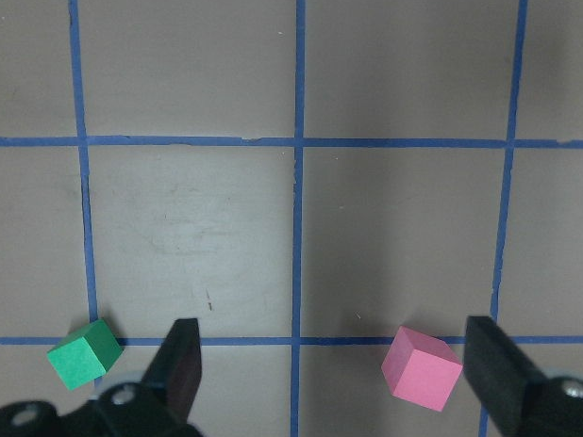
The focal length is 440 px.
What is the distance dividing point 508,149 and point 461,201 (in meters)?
0.08

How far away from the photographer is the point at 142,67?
1.563ft

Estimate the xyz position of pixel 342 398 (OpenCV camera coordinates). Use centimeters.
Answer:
(6.3, 22.3, 54.2)

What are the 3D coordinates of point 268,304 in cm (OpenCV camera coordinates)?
(-2.7, 10.2, 52.2)

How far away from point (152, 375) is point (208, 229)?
40.1 centimetres

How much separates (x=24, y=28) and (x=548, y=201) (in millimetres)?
607

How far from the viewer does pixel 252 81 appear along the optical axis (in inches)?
18.88

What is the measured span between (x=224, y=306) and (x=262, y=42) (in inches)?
11.83

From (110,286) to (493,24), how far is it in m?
0.52

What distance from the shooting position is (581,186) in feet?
1.64

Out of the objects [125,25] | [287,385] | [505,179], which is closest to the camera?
[125,25]

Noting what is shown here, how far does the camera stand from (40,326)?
52.4cm

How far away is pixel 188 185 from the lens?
1.634ft

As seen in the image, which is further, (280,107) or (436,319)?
(436,319)

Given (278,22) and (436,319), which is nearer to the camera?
(278,22)

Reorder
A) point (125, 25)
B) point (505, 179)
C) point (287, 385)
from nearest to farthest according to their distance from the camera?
point (125, 25) → point (505, 179) → point (287, 385)

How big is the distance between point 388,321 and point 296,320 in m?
0.11

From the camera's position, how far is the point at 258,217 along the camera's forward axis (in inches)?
19.87

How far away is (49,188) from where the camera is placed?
0.50 metres

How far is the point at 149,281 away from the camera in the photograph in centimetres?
51.6

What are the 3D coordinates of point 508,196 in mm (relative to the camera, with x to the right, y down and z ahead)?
(250, -26, 502)

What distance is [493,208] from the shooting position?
505mm
